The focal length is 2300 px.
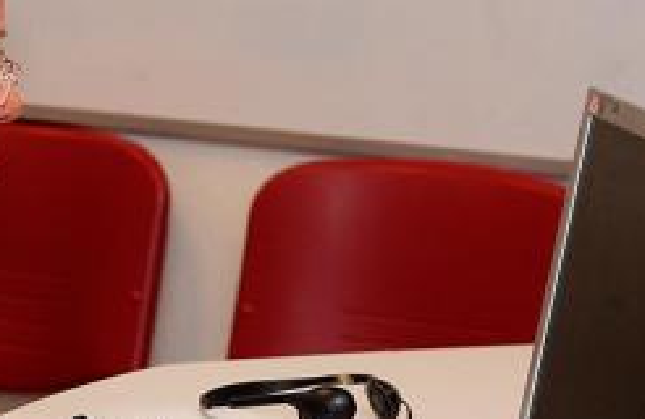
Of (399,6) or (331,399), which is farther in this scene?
(399,6)

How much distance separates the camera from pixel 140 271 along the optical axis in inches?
136

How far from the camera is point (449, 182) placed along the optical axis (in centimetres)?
328

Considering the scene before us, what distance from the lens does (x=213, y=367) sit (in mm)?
2703

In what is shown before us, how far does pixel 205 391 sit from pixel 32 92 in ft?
4.12

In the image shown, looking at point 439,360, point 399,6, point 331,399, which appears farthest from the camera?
point 399,6

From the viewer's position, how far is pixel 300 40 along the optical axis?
353cm

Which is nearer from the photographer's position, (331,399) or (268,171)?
(331,399)

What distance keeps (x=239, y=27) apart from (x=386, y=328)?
1.85 ft

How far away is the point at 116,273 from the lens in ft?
11.4

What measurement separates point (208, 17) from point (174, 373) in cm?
103

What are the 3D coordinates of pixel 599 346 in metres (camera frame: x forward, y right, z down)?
(1.94, 0.23, 0.12)

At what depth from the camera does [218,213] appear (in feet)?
11.9

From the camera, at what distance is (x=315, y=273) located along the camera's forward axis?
3.34 m

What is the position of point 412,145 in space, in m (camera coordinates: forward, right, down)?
(3.49, 0.14, -0.10)

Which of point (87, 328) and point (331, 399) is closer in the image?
point (331, 399)

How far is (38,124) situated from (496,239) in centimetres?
82

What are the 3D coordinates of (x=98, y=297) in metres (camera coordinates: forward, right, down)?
(3.48, -0.34, 0.13)

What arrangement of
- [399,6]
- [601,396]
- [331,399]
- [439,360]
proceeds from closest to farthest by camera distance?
[601,396] → [331,399] → [439,360] → [399,6]

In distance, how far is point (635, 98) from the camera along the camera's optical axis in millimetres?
3366

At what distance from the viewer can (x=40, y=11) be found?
3.66 meters

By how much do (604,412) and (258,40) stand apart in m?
1.75

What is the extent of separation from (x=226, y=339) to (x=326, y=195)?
1.39ft
